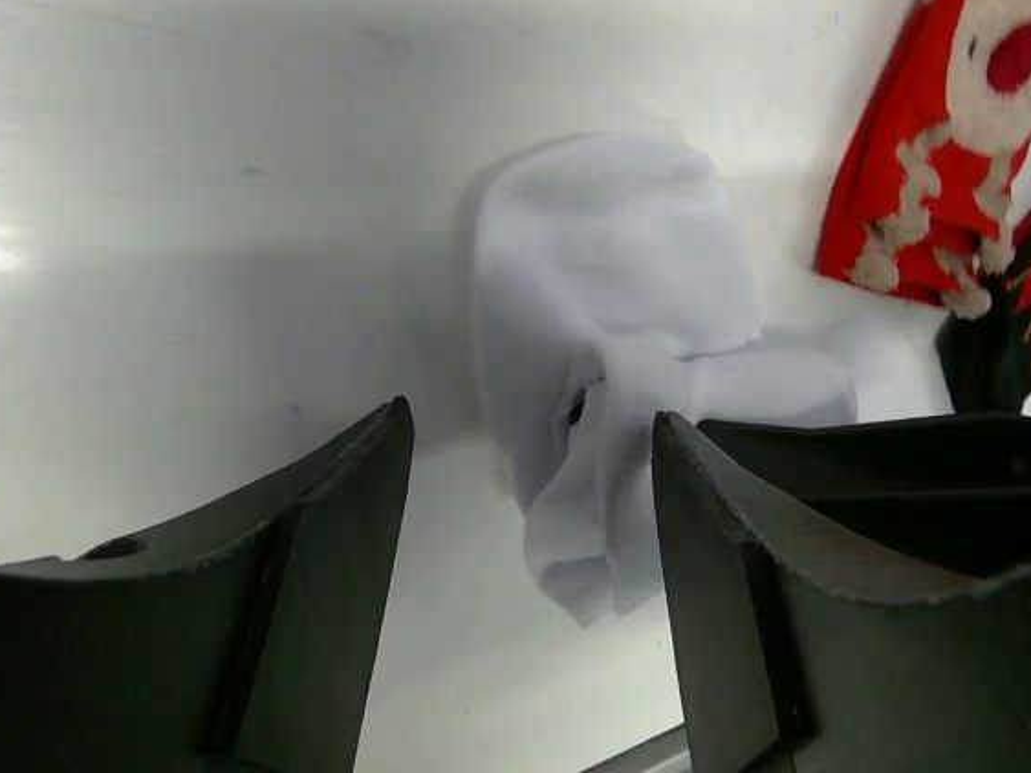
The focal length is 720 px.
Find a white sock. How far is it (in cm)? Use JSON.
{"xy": [618, 306], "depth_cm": 17.8}
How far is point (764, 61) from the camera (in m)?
0.182
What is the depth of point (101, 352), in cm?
13.0
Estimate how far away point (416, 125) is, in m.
0.144
